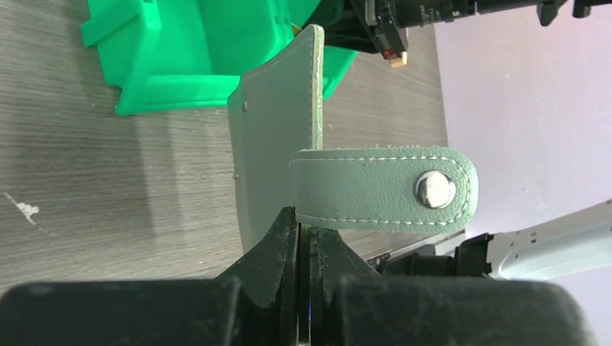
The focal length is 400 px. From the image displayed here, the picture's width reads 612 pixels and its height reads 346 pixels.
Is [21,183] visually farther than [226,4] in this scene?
No

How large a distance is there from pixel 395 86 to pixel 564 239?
346 millimetres

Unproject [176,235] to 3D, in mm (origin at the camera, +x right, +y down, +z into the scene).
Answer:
(-100, 48, 306)

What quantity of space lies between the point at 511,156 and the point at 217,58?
2.196ft

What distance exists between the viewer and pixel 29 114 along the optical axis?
0.236 meters

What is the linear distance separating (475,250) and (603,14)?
52.2cm

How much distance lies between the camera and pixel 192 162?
32.5 cm

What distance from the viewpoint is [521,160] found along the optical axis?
782mm

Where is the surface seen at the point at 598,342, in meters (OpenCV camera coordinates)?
(0.538, 0.312, 0.713)

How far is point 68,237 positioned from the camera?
0.246m

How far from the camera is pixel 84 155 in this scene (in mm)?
258

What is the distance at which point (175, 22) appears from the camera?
32.7cm

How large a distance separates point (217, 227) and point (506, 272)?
365 mm

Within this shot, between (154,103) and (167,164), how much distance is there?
2.01 inches

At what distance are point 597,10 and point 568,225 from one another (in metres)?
0.504

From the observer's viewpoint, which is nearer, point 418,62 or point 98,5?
point 98,5

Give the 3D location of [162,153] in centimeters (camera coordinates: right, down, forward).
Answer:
(-11.1, -1.5, 30.4)

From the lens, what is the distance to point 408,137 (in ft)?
2.242

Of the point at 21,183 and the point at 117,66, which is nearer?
the point at 21,183

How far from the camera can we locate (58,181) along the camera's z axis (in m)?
0.244

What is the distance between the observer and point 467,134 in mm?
840

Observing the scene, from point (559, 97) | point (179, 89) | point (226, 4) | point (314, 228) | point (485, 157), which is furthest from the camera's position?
point (485, 157)

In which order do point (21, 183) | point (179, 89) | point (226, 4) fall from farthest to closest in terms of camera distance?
point (226, 4) > point (179, 89) > point (21, 183)
